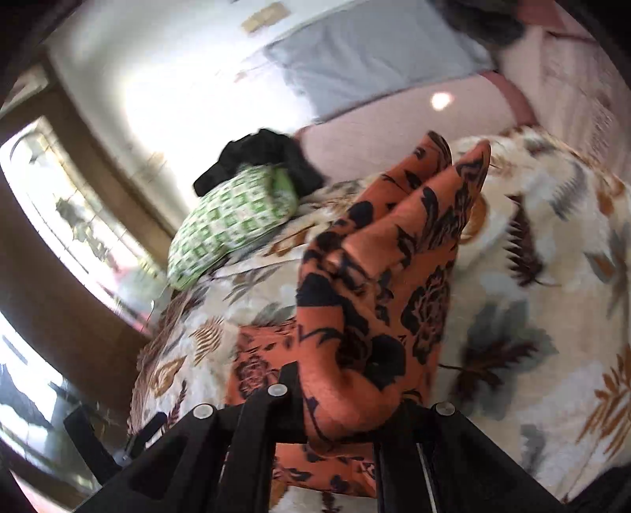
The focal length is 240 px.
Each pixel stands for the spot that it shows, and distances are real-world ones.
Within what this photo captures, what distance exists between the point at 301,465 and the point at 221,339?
1.128 feet

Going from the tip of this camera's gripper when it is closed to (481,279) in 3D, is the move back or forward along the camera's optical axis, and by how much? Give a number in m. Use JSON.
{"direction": "forward", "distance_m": 0.153}

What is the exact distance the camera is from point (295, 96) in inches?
27.71

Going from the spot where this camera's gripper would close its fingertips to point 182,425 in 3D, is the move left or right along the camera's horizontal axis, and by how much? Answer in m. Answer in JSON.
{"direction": "left", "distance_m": 0.045}

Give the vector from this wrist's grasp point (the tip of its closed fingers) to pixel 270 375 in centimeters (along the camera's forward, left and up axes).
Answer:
(20.4, 7.4, -10.7)

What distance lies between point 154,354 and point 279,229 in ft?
1.872

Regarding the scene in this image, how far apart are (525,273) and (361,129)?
56.3cm

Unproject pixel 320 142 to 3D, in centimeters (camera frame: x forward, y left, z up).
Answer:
(64.9, -0.2, 40.7)

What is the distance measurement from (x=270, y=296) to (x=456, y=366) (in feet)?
1.277

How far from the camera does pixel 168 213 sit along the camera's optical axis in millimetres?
1185

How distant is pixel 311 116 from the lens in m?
0.747

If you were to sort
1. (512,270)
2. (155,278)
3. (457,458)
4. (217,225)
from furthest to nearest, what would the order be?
1. (155,278)
2. (217,225)
3. (512,270)
4. (457,458)

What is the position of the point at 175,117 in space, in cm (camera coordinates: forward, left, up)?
(81.0, 68.8, 76.6)

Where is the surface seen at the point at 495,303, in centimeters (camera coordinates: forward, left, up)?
(25.1, -22.5, -3.2)

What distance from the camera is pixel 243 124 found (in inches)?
32.76

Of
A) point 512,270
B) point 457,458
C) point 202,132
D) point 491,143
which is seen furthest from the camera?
point 202,132

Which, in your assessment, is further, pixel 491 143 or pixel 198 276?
pixel 198 276

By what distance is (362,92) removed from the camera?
1.896 ft

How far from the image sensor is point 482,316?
9.88 inches

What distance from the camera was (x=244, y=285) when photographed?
23.71 inches

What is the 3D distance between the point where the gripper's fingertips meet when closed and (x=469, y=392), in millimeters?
197

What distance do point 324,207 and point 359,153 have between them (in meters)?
0.186

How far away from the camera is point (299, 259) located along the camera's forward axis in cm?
55.3

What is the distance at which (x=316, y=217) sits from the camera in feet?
2.105

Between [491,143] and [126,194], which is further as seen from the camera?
[126,194]

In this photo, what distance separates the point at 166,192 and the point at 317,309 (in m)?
1.488

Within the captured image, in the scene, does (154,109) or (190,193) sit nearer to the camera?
(154,109)
